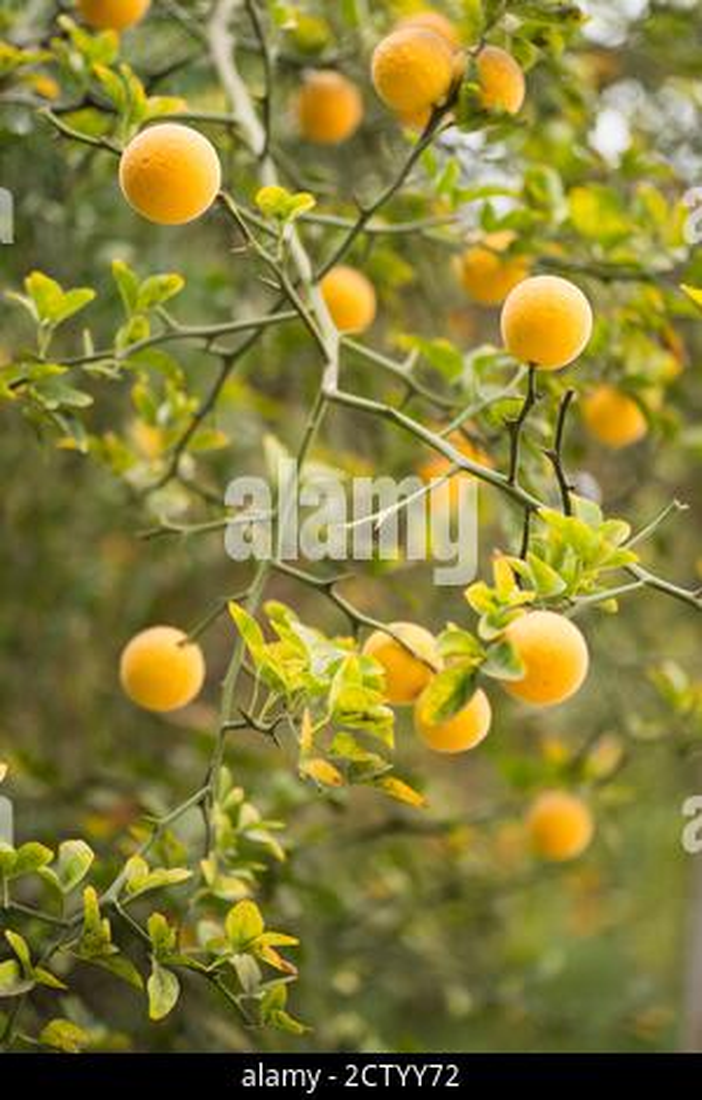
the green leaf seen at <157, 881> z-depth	91.5cm
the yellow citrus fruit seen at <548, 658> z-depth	83.7cm
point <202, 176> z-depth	91.8cm
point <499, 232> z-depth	115.3cm
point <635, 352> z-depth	119.1cm
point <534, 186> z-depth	115.4cm
